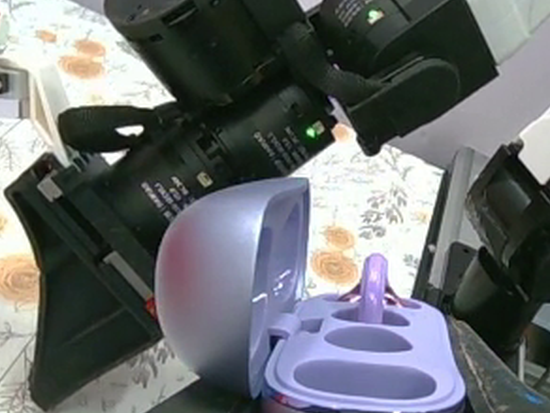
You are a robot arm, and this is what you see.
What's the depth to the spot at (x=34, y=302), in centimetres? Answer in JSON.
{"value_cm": 45.9}

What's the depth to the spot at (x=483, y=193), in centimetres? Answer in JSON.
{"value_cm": 49.5}

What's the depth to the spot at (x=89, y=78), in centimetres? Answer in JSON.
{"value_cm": 68.7}

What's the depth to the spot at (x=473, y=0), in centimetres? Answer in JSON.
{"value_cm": 32.5}

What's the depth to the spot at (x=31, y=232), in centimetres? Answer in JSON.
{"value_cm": 35.4}

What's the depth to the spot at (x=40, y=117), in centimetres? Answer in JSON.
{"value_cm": 35.0}

